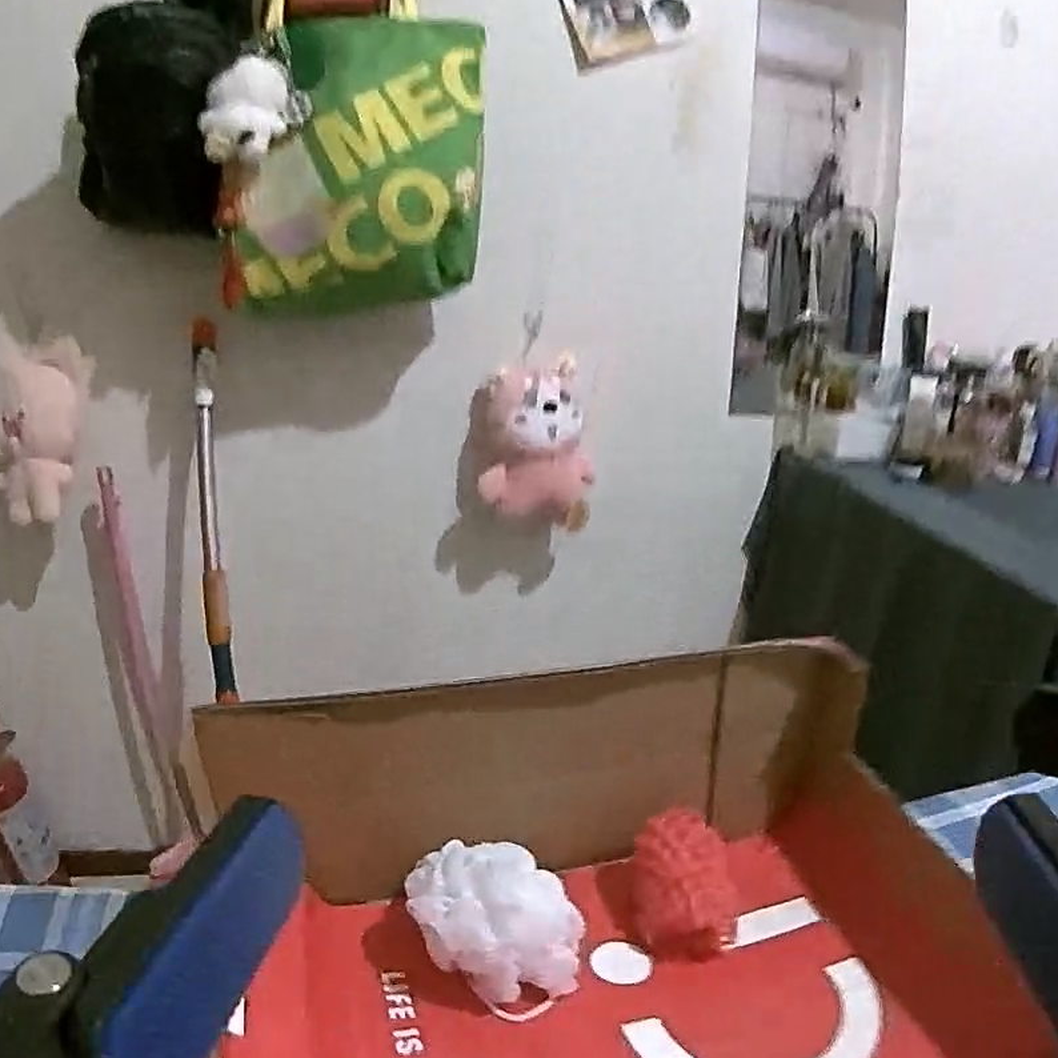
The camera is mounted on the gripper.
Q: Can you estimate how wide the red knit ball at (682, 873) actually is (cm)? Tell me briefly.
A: To fit around the red knit ball at (682, 873), the fingers should spread 5.2 centimeters.
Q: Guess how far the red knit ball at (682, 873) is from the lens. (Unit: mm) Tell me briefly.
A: The red knit ball at (682, 873) sits 407 millimeters from the camera.
